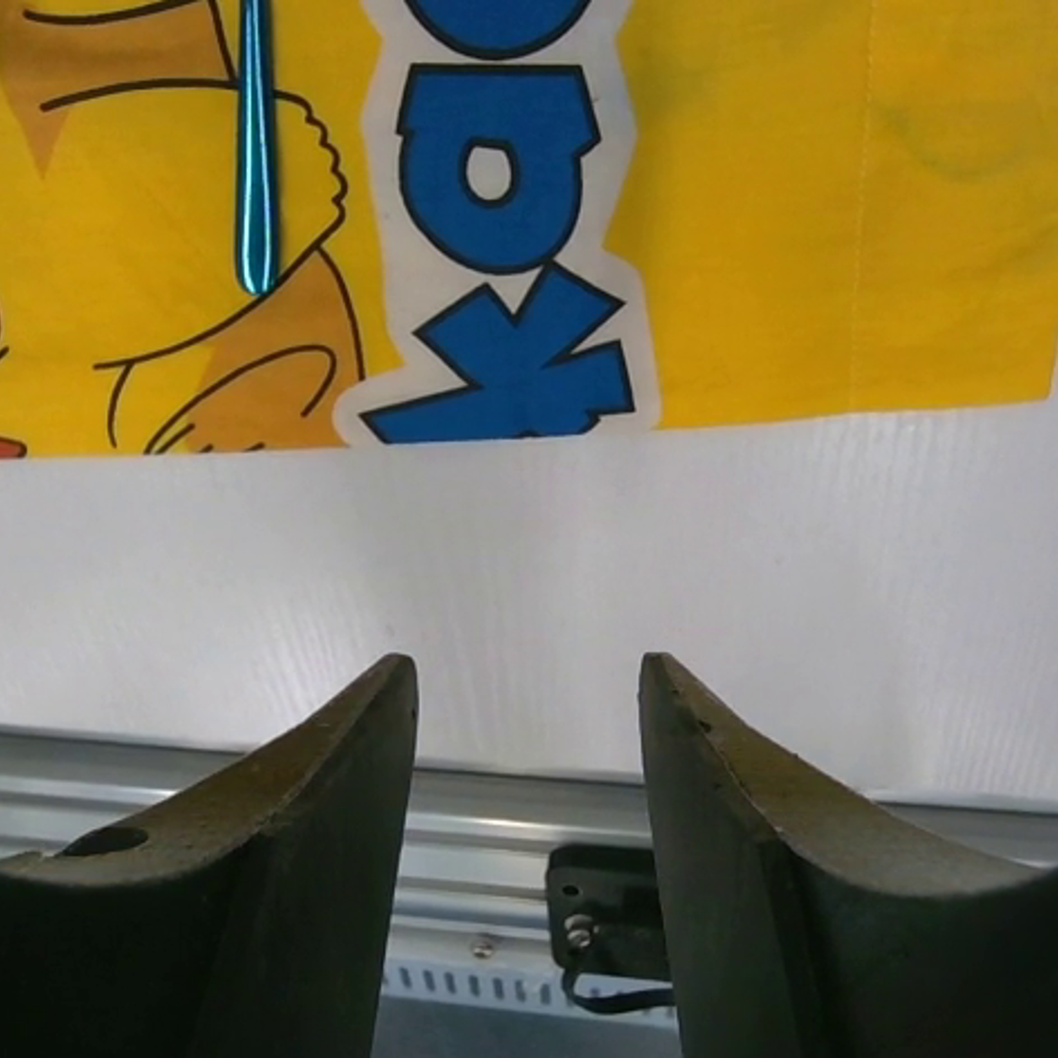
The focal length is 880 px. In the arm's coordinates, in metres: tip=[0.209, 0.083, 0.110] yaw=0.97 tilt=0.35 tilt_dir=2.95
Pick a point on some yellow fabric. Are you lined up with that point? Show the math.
Yellow fabric: pixel (843, 211)
Going straight down, the gripper lands at: (584, 427)
Gap right in the picture ~ 0.056 m
Gap up in the picture ~ 0.058 m
Picture right, in the arm's axes = (cos(yaw), sin(yaw)) = (cos(0.97), sin(0.97)) = (0.565, 0.825)
Picture up, in the arm's axes = (-sin(yaw), cos(yaw)) = (-0.825, 0.565)
Move = gap right * picture right + gap up * picture up = 0.056 * (0.565, 0.825) + 0.058 * (-0.825, 0.565) = (-0.016, 0.079) m
New position = tip + move = (0.209, 0.083) + (-0.016, 0.079) = (0.193, 0.162) m
Distance to move = sqrt((-0.016)**2 + 0.079**2) = 0.081 m
Lined up (within 0.02 m)? 0.081 >= 0.02, so no
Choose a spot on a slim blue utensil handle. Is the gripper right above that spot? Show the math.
Slim blue utensil handle: pixel (256, 34)
Going straight down, the gripper lands at: (584, 427)
Gap right in the picture ~ -0.074 m
Gap up in the picture ~ 0.091 m
Picture right, in the arm's axes = (cos(yaw), sin(yaw)) = (cos(0.97), sin(0.97)) = (0.565, 0.825)
Picture up, in the arm's axes = (-sin(yaw), cos(yaw)) = (-0.825, 0.565)
Move = gap right * picture right + gap up * picture up = -0.074 * (0.565, 0.825) + 0.091 * (-0.825, 0.565) = (-0.117, -0.010) m
New position = tip + move = (0.209, 0.083) + (-0.117, -0.010) = (0.092, 0.073) m
Distance to move = sqrt((-0.117)**2 + (-0.010)**2) = 0.117 m
Lined up (within 0.02 m)? 0.117 >= 0.02, so no
